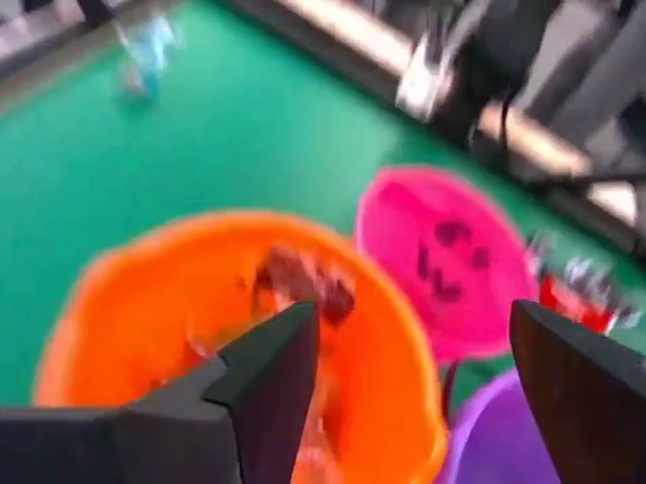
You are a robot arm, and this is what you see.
left or right from the gripper to the red candy wrapper: right
end effector tip to the pink bucket located at (442,239) distance (cm): 28.6
the orange bucket located at (164,289) sideways correction (cm; positive means right): -11.8
the red candy wrapper forward distance from tips along the gripper's axis (cm): 34.9
